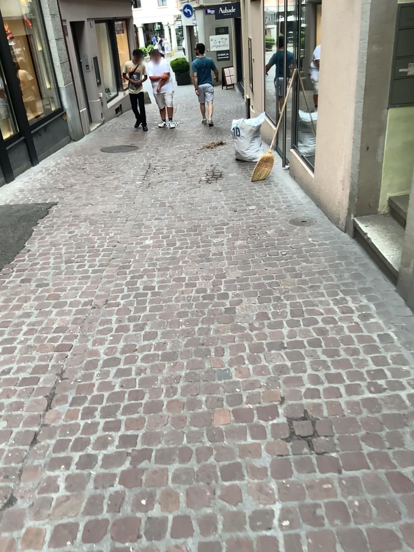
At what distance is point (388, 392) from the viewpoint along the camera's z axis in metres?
2.20

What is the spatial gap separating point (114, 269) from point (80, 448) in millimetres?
1938

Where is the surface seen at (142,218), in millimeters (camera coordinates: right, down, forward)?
(-689, -564, 4949)

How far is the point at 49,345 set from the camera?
2871 millimetres

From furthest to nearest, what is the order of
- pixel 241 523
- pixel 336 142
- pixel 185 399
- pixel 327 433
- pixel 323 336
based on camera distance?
1. pixel 336 142
2. pixel 323 336
3. pixel 185 399
4. pixel 327 433
5. pixel 241 523

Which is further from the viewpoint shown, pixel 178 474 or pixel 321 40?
pixel 321 40

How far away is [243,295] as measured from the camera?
3.23 meters

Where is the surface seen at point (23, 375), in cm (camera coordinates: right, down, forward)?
(-104, 60, 260)

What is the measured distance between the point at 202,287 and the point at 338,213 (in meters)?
1.56

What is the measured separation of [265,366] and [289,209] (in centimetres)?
273

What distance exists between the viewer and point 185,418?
86.1 inches

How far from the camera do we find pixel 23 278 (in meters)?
3.80

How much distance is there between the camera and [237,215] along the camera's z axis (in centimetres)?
479

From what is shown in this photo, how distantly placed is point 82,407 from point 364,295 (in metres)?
1.92

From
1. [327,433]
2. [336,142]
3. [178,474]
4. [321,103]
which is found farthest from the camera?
[321,103]

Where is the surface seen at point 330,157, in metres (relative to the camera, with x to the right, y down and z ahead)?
(1.16, -1.05, 4.28)

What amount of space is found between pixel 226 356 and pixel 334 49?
2821 millimetres

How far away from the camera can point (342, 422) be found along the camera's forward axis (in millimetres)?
2070

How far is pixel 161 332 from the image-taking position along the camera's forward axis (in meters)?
2.90

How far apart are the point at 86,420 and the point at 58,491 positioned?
1.31ft

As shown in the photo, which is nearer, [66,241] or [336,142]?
[336,142]

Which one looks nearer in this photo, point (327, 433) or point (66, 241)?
point (327, 433)

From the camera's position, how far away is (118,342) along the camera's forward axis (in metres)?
2.83
